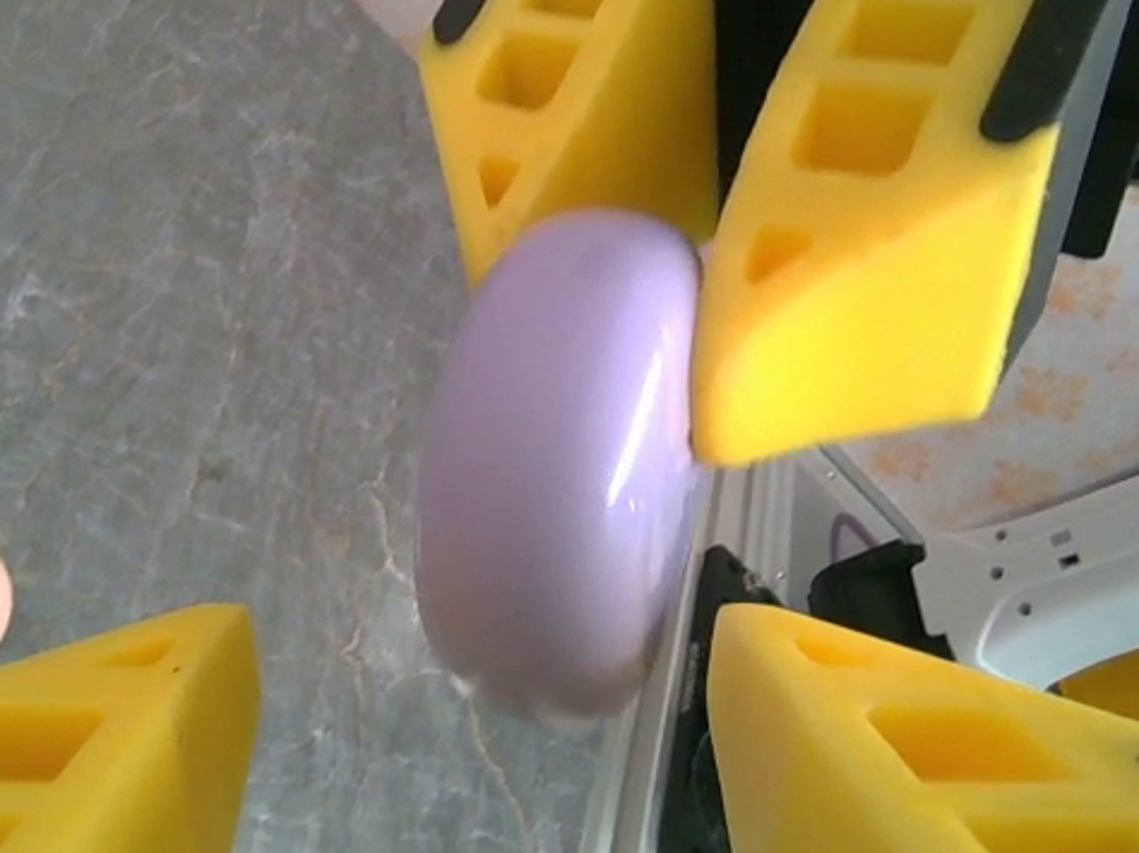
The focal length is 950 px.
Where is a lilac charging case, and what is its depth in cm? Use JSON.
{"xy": [558, 452], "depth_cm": 7.7}
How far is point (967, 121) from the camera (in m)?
0.082
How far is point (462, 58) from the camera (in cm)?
11.1
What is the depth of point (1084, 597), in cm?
37.9
